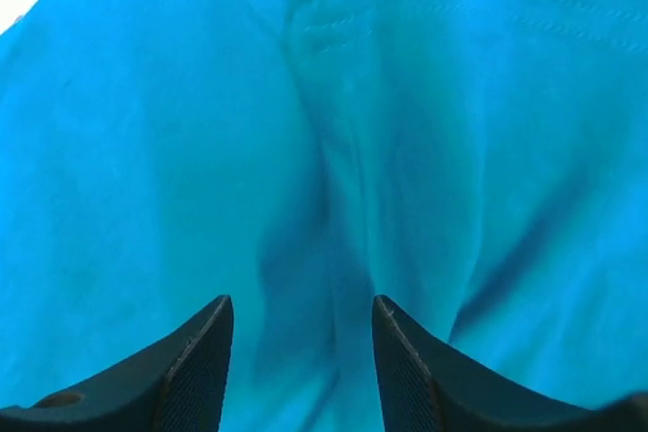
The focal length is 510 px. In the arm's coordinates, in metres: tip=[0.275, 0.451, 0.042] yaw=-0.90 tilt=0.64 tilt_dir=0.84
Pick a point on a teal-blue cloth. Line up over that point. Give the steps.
Teal-blue cloth: at (452, 121)
Where the gripper would land: (309, 284)
Error right in the image ≈ 0.042 m
Error up in the image ≈ 0.053 m
Image right, in the arm's axes = (cos(yaw), sin(yaw)) = (cos(-0.90), sin(-0.90)) = (0.622, -0.783)
Image up, in the arm's axes = (-sin(yaw), cos(yaw)) = (0.783, 0.622)
Move = error right × image right + error up × image up = 0.042 × (0.622, -0.783) + 0.053 × (0.783, 0.622) = (0.068, 0.000) m
Goal = tip + move = (0.275, 0.451) + (0.068, 0.000) = (0.343, 0.451) m
Distance to move = √(0.068² + 0.000²) = 0.068 m
Lined up before the move (within 0.02 m)? 0.068 ≥ 0.02, so no
